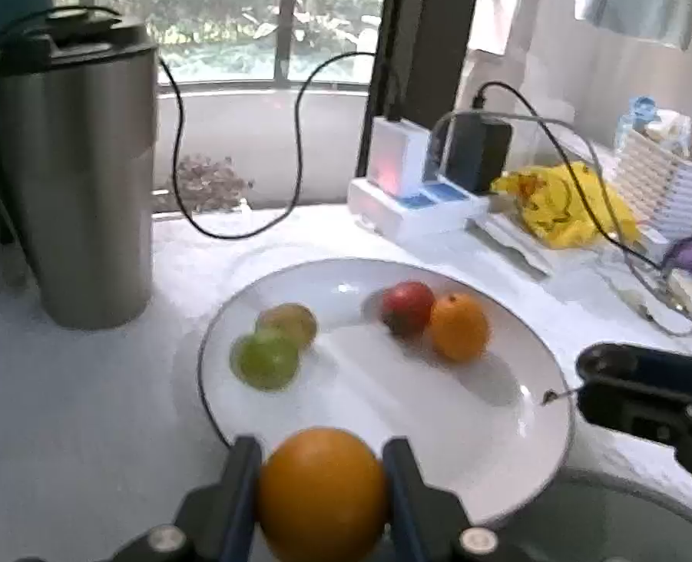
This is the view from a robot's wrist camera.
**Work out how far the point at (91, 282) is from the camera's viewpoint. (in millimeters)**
223 mm

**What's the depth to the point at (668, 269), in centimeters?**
39 cm

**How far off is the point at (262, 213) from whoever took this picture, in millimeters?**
373 mm

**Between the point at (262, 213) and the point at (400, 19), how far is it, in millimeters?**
250 mm

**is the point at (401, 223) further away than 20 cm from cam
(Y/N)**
Y

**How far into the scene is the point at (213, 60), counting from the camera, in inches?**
66 in

